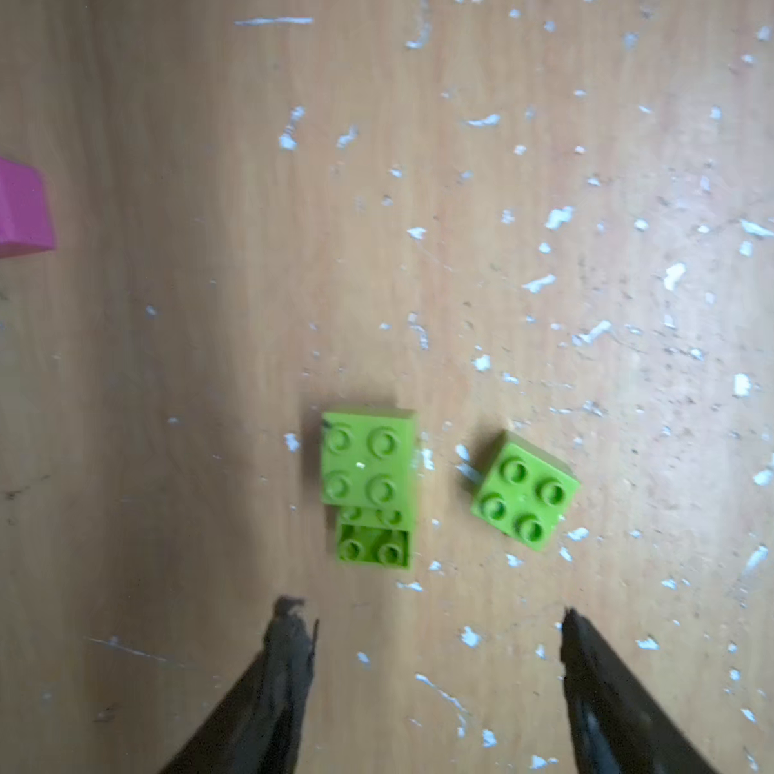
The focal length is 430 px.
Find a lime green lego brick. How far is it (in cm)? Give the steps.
Position in the image: (380, 546)
Opposite edges: (336, 541), (411, 549)
Size in pixels = √((411 − 336)² + (549 − 541)²) = 75 px
Physical size ≈ 3.1 cm
Distance = focal length × physical size ÷ size in pixels = 430 × 3.1 ÷ 75 = 17.8 cm
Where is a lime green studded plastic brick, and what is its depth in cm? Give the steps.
Position in the image: (525, 493)
Opposite edges: (503, 531), (546, 453)
Size in pixels = √((546 − 503)² + (531 − 453)²) = 89 px
Physical size ≈ 3.3 cm
Distance = focal length × physical size ÷ size in pixels = 430 × 3.3 ÷ 89 = 15.9 cm
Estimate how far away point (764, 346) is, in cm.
17.1
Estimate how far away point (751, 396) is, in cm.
17.4
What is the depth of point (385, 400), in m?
0.188
